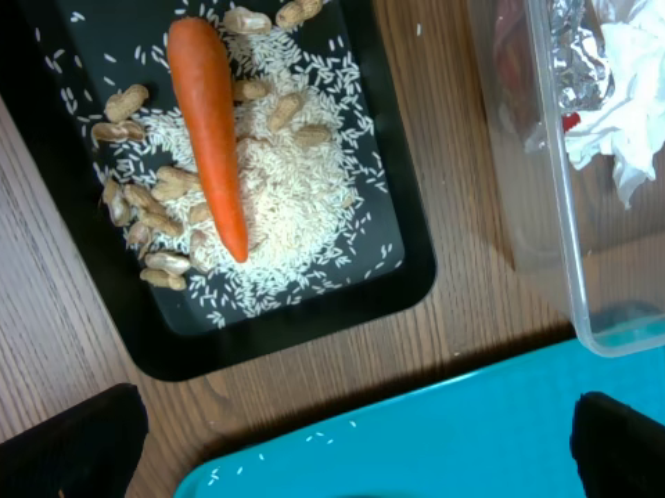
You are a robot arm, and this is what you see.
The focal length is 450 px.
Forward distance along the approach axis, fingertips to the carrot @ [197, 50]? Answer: The carrot @ [197, 50] is 0.179 m ahead.
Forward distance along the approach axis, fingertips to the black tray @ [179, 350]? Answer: The black tray @ [179, 350] is 0.161 m ahead.
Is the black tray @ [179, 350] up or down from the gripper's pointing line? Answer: Move down.
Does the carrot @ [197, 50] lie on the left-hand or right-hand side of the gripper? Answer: left
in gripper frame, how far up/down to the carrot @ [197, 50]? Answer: It's 0.063 m up in the gripper's frame.
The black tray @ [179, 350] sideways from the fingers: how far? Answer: From here, 0.117 m to the left.
